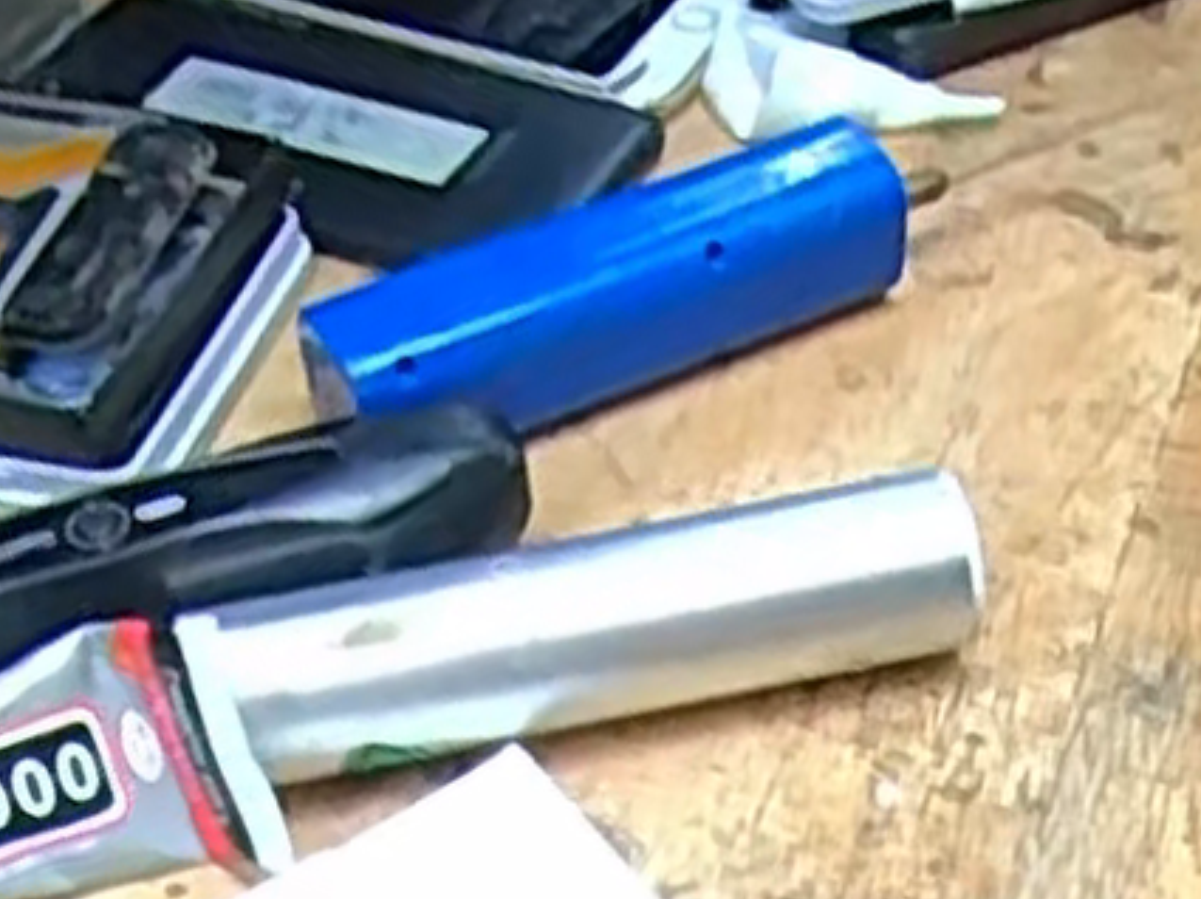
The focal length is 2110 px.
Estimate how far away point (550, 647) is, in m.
0.37
